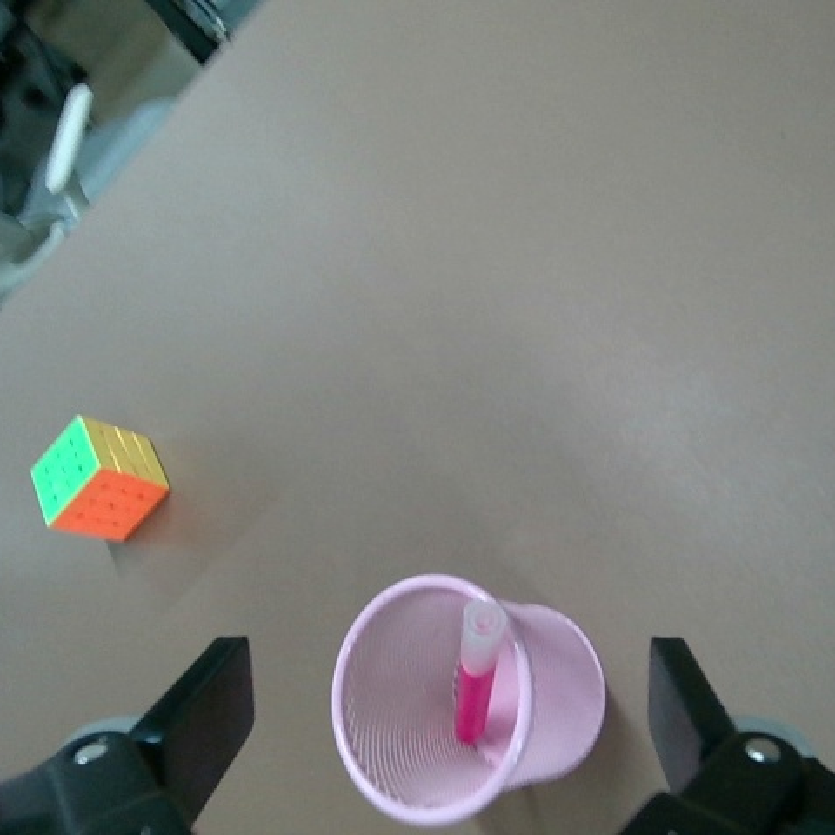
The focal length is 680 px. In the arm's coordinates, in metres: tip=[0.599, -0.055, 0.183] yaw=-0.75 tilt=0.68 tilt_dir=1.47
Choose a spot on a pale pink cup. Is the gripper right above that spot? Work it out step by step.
Pale pink cup: at (550, 715)
Spot straight below the gripper: (646, 703)
Error right in the picture ~ -0.041 m
Error up in the picture ~ -0.005 m
Picture right, in the arm's axes = (cos(yaw), sin(yaw)) = (cos(-0.75), sin(-0.75)) = (0.732, -0.682)
Picture up, in the arm's axes = (-sin(yaw), cos(yaw)) = (0.682, 0.732)
Move = error right * picture right + error up * picture up = -0.041 * (0.732, -0.682) + (-0.005) * (0.682, 0.732) = (-0.033, 0.024) m
New position = tip + move = (0.599, -0.055) + (-0.033, 0.024) = (0.566, -0.031) m
Distance to move = sqrt((-0.033)**2 + 0.024**2) = 0.041 m
Lined up (within 0.02 m)? 0.041 >= 0.02, so no
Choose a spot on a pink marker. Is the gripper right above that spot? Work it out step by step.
Pink marker: at (477, 675)
Spot straight below the gripper: (646, 703)
Error right in the picture ~ -0.044 m
Error up in the picture ~ 0.009 m
Picture right, in the arm's axes = (cos(yaw), sin(yaw)) = (cos(-0.75), sin(-0.75)) = (0.732, -0.682)
Picture up, in the arm's axes = (-sin(yaw), cos(yaw)) = (0.682, 0.732)
Move = error right * picture right + error up * picture up = -0.044 * (0.732, -0.682) + 0.009 * (0.682, 0.732) = (-0.026, 0.037) m
New position = tip + move = (0.599, -0.055) + (-0.026, 0.037) = (0.573, -0.018) m
Distance to move = sqrt((-0.026)**2 + 0.037**2) = 0.045 m
Lined up (within 0.02 m)? 0.045 >= 0.02, so no
